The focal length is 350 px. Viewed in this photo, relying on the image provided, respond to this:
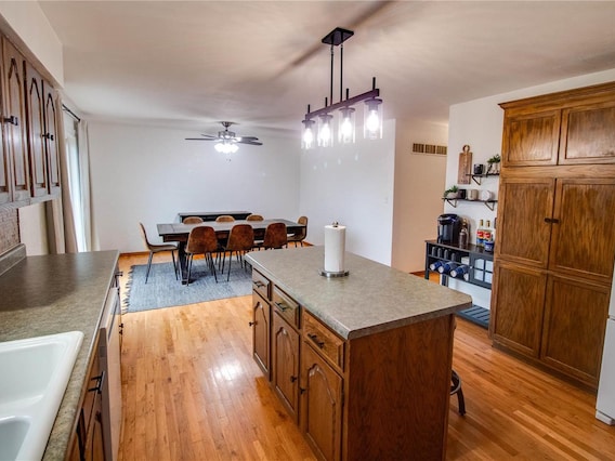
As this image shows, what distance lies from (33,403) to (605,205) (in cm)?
314

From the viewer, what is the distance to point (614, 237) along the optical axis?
230 centimetres

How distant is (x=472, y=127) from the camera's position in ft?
12.9

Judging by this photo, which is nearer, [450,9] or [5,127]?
[5,127]

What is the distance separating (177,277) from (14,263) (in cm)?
283

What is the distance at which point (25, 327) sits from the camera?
4.63 ft

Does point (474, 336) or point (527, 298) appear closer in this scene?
point (527, 298)

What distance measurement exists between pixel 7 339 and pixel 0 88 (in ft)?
3.37

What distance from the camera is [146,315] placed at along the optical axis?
3807 mm

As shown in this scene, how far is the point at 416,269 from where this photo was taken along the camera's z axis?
5.65 meters

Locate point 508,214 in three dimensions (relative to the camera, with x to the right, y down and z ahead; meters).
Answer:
(1.69, -0.13, 2.95)

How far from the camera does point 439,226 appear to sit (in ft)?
13.6

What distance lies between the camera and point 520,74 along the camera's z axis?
3.00m

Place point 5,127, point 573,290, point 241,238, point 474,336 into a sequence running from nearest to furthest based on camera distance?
1. point 5,127
2. point 573,290
3. point 474,336
4. point 241,238

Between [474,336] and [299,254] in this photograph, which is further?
[474,336]

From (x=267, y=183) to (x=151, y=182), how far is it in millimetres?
2351

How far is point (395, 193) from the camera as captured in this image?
525 cm

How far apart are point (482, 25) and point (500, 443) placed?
8.01 ft

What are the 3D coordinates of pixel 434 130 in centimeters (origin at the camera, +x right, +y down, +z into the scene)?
(200, -157, 553)

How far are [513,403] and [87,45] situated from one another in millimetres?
3880

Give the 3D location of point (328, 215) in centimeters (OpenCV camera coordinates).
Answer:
(42, -29, 701)

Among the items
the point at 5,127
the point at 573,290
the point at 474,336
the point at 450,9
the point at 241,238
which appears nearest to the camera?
the point at 5,127

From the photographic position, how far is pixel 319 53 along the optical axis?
101 inches
